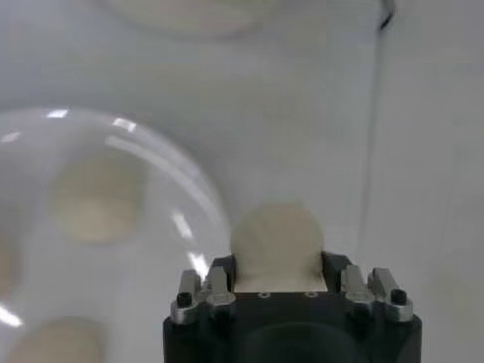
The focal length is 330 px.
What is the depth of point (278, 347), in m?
0.128
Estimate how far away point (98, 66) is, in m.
0.305
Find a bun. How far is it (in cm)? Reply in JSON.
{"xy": [277, 238], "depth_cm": 21.9}
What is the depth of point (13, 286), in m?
0.275
